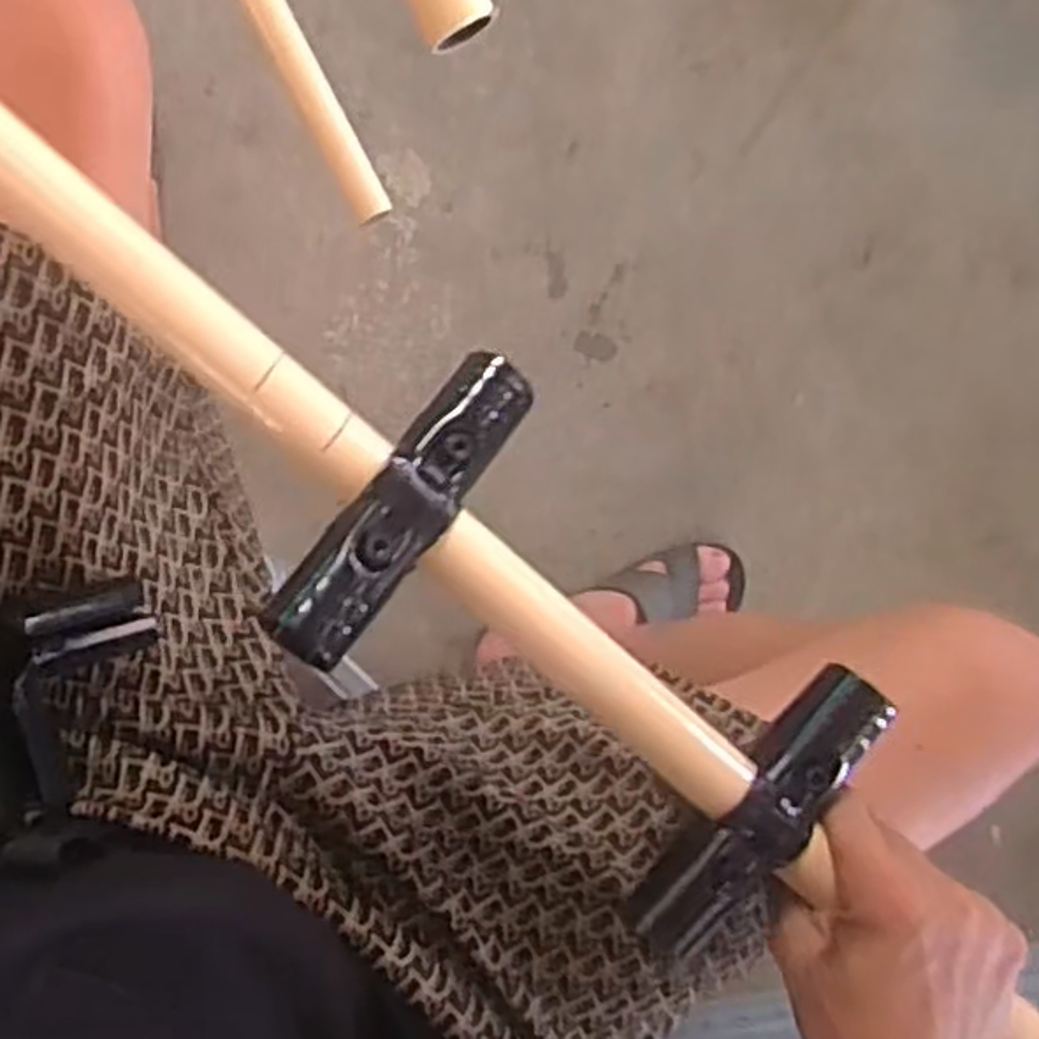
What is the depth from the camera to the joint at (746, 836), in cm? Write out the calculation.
Edge pixels: (869, 685), (649, 954)
Real span parallel to the image plane ≈ 13.3 cm
Span in the image = √((869 − 649)² + (954 − 685)²) = 348 px
Focal length ≈ 1130 px
Distance = focal length × real span / span in the image = 1130 × 13.3 / 348 = 43.2 cm
